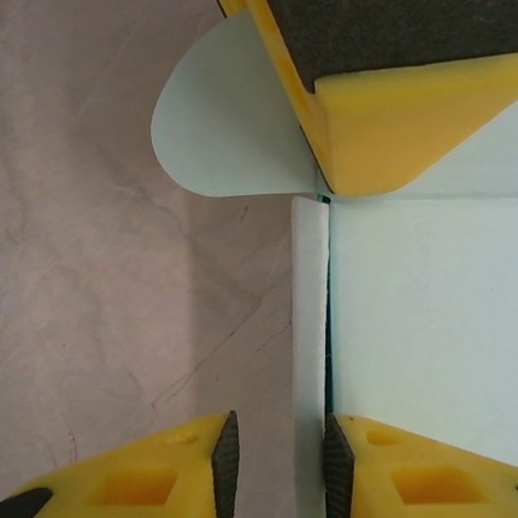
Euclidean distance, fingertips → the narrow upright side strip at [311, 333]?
2.2 cm.
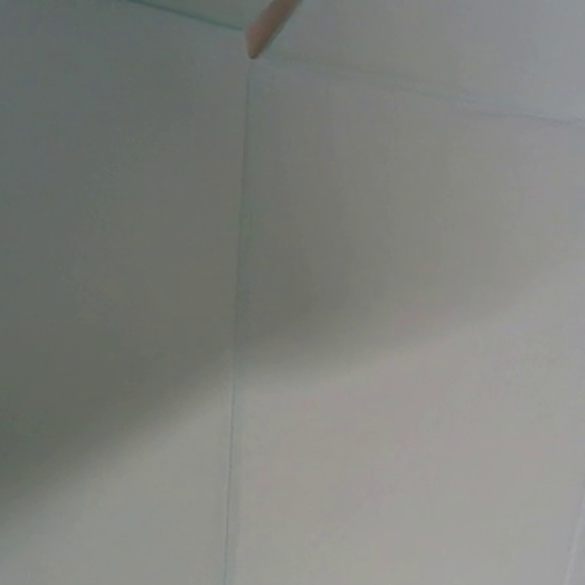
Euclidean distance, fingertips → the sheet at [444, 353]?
5.0 cm.
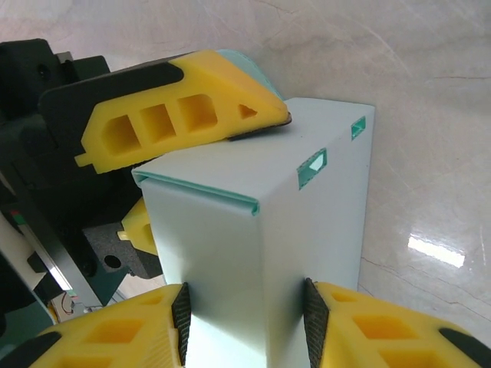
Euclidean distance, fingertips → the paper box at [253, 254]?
3.1 cm.
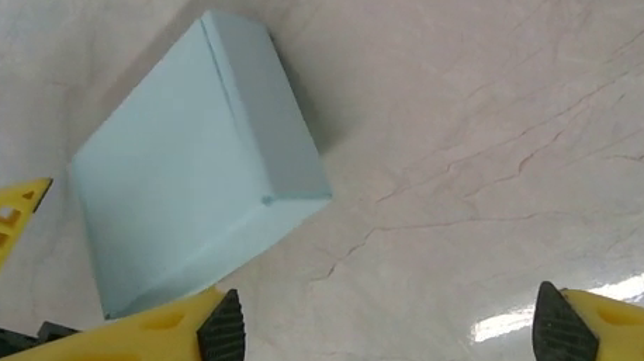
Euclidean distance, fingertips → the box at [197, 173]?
19.6 cm.
